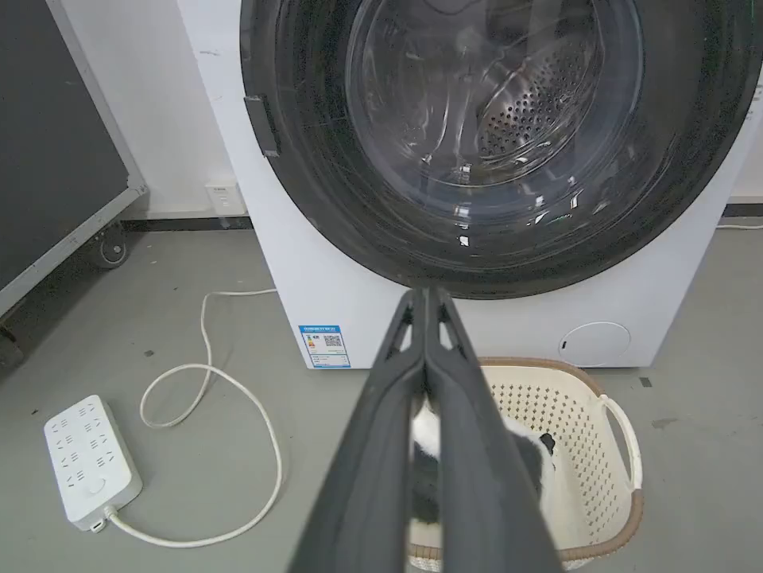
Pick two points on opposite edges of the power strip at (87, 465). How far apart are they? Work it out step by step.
True size ~ 10.7 cm
Edge pixels: (57, 480), (125, 448)
Size in the image = sqrt((125 - 57)**2 + (480 - 448)**2) = 75 px
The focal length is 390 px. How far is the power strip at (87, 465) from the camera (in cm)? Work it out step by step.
Distance from the camera = focal length * true size / size in the image = 390 * 10.7 / 75 = 55.6 cm
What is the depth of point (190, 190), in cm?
112.2
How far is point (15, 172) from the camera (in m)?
0.752
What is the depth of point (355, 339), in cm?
64.5
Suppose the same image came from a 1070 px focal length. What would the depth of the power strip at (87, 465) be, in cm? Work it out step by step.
Distance from the camera = focal length * true size / size in the image = 1070 * 10.7 / 75 = 152.7 cm
